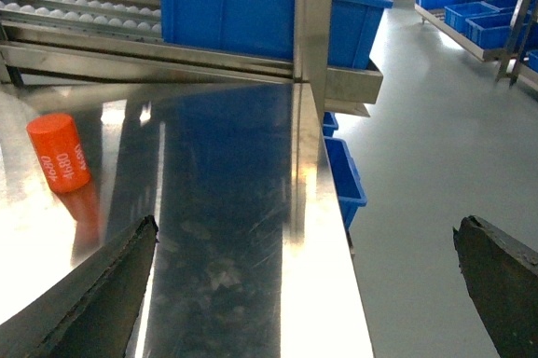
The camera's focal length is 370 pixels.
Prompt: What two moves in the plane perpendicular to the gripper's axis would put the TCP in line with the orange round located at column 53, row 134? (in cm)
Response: Shift 24.8 centimeters left and 12.4 centimeters down.

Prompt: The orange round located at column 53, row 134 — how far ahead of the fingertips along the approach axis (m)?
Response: Something like 0.270 meters.

